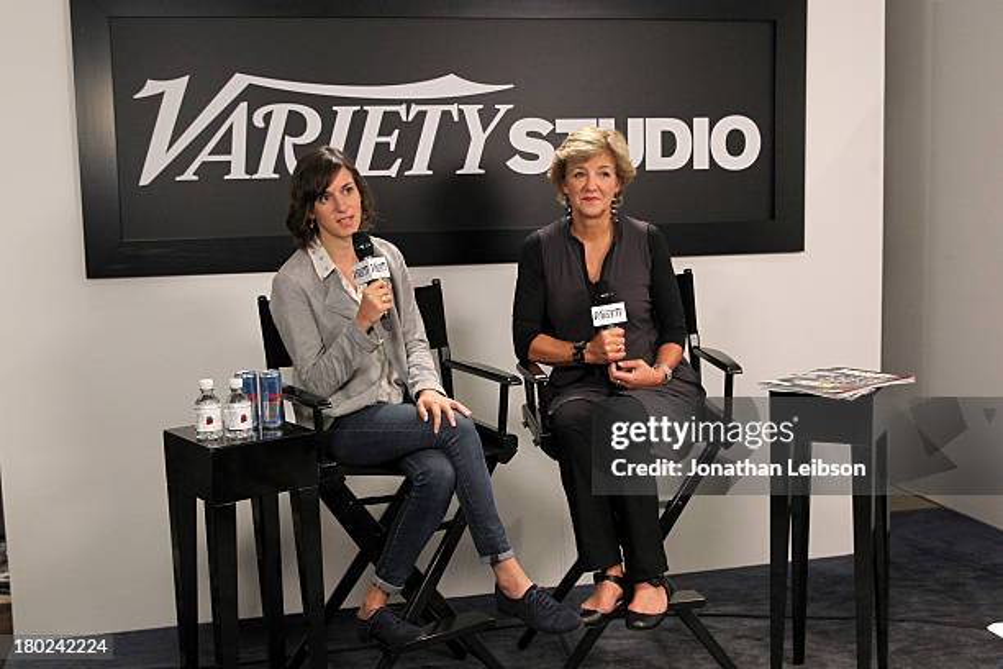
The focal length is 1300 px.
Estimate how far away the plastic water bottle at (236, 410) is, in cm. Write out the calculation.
Edge pixels: (238, 377), (238, 437)
True size ~ 15.1 cm
Size in the image = 437 - 377 = 60 px
Distance = focal length * true size / size in the image = 1300 * 15.1 / 60 = 327.2 cm
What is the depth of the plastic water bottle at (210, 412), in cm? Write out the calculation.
Edge pixels: (207, 377), (209, 440)
True size ~ 15.7 cm
Size in the image = sqrt((209 - 207)**2 + (440 - 377)**2) = 63 px
Distance = focal length * true size / size in the image = 1300 * 15.7 / 63 = 324.0 cm
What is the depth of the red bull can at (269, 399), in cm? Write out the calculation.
Edge pixels: (269, 369), (272, 430)
True size ~ 15.6 cm
Size in the image = sqrt((272 - 269)**2 + (430 - 369)**2) = 61 px
Distance = focal length * true size / size in the image = 1300 * 15.6 / 61 = 332.5 cm
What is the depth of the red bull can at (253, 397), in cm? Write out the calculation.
Edge pixels: (237, 371), (257, 429)
True size ~ 15.6 cm
Size in the image = sqrt((257 - 237)**2 + (429 - 371)**2) = 61 px
Distance = focal length * true size / size in the image = 1300 * 15.6 / 61 = 332.5 cm
